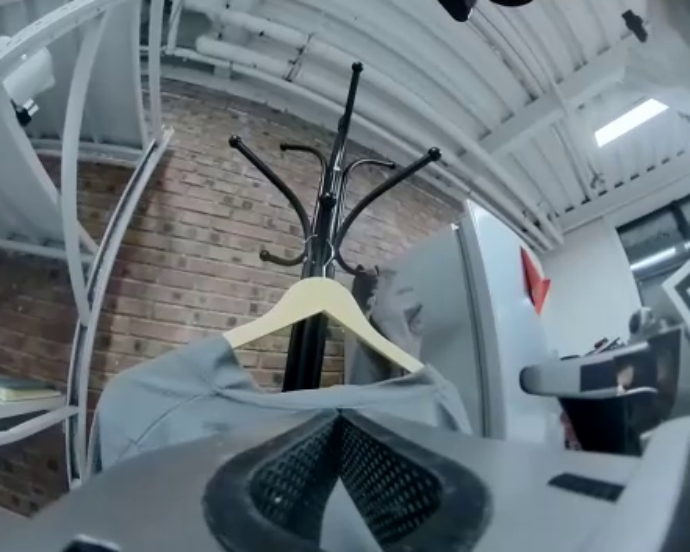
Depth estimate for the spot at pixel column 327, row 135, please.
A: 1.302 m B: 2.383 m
A
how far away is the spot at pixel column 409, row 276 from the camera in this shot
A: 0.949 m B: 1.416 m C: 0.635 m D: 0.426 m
C
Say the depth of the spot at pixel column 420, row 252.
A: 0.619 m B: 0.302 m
A
